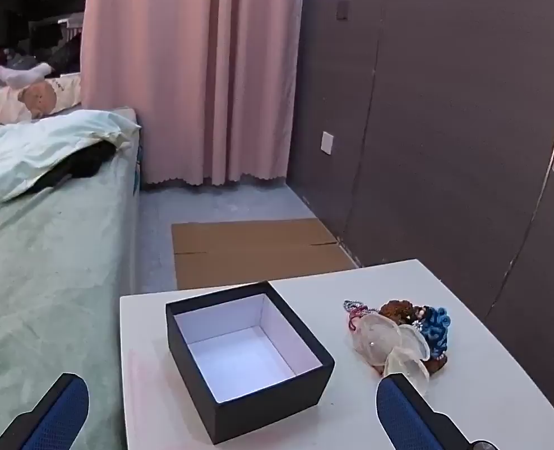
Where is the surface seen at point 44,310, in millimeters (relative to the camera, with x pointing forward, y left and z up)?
(318, 263, -91)

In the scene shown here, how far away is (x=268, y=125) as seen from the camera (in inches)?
67.39

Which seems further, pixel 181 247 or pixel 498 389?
pixel 181 247

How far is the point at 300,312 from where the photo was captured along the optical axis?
1.270 feet

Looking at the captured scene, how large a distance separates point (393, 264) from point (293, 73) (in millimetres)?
1437

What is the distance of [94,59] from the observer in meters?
1.320

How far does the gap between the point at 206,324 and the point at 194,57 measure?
57.37 inches

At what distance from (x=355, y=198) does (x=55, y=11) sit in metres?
2.371

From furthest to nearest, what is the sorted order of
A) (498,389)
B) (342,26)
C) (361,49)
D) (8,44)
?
1. (8,44)
2. (342,26)
3. (361,49)
4. (498,389)

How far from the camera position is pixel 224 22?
1.388m

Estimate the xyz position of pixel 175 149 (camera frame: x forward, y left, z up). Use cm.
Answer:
(163.5, 48.9, 38.5)

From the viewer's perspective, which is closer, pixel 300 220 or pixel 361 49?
pixel 361 49

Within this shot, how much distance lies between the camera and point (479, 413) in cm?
27.2

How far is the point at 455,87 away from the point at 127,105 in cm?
138.6

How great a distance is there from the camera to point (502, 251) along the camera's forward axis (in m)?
0.698

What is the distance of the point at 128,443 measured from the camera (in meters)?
0.210

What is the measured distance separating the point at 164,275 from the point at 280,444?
968mm

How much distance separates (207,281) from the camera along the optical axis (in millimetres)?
1122

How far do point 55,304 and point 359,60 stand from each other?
1.283m

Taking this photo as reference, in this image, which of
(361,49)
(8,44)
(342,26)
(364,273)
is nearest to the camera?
(364,273)

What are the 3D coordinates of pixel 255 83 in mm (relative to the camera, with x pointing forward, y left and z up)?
(1612, 85, 703)

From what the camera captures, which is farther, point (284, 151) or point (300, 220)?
point (284, 151)

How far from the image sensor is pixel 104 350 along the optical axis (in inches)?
11.77
